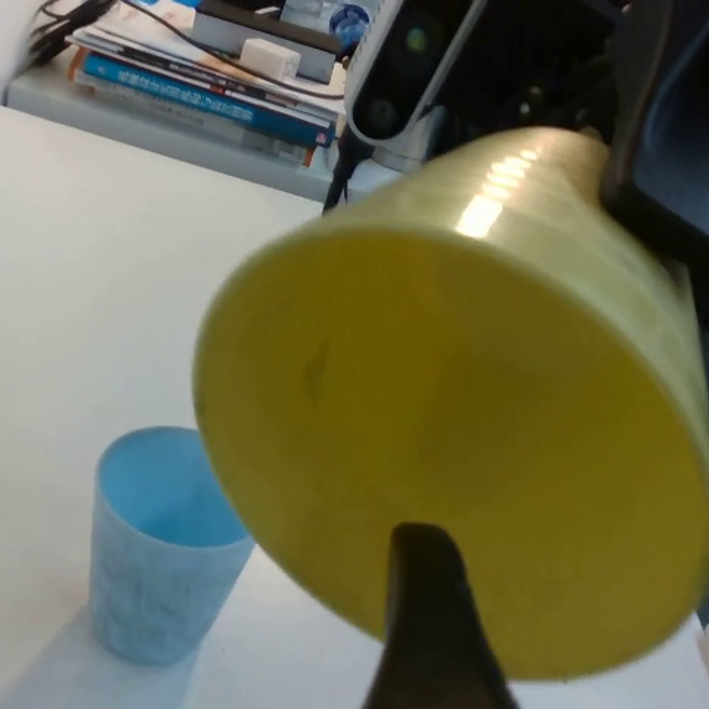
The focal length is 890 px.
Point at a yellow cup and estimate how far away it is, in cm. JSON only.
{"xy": [485, 392], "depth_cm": 15.7}
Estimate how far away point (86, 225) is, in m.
0.853
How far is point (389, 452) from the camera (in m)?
0.162
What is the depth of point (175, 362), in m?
0.682
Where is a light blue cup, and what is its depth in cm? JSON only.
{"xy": [173, 547], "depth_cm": 39.2}
